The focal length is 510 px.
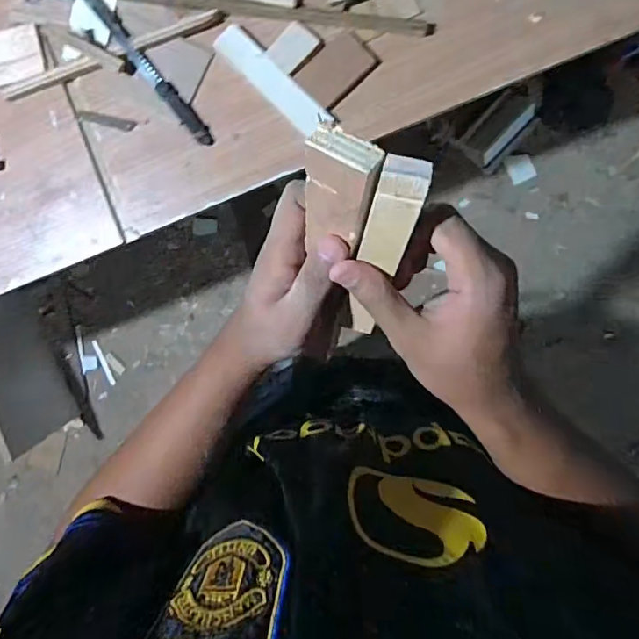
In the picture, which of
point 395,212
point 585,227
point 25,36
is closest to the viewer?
point 395,212

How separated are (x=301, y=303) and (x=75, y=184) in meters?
0.572

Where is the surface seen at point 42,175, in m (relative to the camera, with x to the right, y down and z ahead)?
(-0.413, -0.214, 0.696)

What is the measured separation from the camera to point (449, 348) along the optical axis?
11.22 inches

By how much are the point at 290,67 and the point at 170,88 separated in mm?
174

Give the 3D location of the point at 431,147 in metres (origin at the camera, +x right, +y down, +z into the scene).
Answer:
(0.306, -0.486, 1.382)

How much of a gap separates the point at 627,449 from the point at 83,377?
150.1cm

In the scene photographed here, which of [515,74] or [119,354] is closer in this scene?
[515,74]

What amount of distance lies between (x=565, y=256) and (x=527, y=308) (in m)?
0.181

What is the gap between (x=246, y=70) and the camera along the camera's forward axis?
661mm

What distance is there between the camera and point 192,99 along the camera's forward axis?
26.59 inches

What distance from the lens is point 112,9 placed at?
65.0 cm

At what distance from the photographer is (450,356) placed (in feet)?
0.943

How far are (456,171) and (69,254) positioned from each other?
105.7cm

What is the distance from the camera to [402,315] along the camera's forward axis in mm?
286

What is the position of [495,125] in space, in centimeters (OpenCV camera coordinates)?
(45.9, -51.9, 131.9)

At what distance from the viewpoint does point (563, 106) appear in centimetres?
133.0

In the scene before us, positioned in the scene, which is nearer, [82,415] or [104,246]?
[104,246]

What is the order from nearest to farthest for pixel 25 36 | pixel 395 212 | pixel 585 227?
pixel 395 212, pixel 25 36, pixel 585 227

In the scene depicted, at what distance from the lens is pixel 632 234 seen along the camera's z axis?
4.796 feet

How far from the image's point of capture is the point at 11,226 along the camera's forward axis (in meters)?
0.703

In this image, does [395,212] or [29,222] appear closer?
[395,212]

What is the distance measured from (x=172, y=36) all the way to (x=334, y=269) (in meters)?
0.575
